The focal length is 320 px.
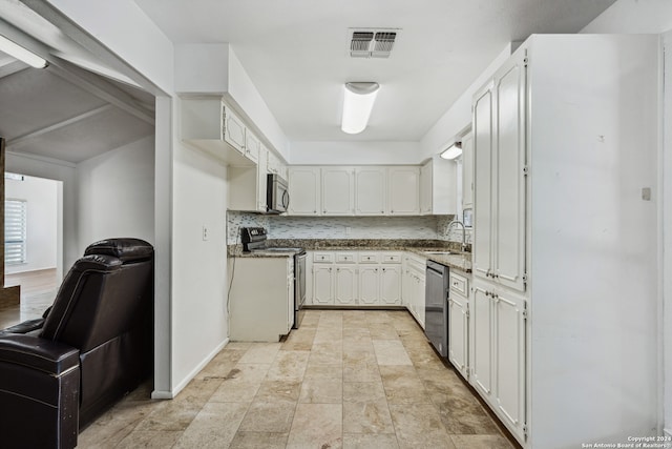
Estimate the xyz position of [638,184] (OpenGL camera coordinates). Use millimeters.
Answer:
(1525, 201, -1634)

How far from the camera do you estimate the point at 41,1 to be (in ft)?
4.45

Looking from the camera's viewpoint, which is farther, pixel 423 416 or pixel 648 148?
pixel 423 416

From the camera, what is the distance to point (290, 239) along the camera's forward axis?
5.45 m

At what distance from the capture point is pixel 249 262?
3.56 meters

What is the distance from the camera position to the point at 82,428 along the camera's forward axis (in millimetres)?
1959

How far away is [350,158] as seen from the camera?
512 centimetres

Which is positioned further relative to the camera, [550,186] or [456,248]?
[456,248]

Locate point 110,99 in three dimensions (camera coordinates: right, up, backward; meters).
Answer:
(-2.35, 1.30, -3.38)

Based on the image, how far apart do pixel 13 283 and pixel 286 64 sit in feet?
25.8

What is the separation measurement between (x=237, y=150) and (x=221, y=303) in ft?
5.10

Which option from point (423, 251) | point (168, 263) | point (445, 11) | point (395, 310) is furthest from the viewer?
point (395, 310)

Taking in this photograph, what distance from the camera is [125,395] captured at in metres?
2.35

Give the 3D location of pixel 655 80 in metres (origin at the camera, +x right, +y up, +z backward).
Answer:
(1.60, 0.72, -1.63)

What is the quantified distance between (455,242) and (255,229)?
9.00 ft

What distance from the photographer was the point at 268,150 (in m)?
4.03

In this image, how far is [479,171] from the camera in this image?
2.32 metres

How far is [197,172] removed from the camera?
9.12 ft

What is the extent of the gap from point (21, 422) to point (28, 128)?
12.9 feet

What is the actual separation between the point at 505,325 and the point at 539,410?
441 mm

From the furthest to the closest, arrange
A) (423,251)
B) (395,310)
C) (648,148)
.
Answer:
(395,310) → (423,251) → (648,148)

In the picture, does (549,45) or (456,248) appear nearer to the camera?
(549,45)

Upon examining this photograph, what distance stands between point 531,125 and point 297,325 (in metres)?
3.27
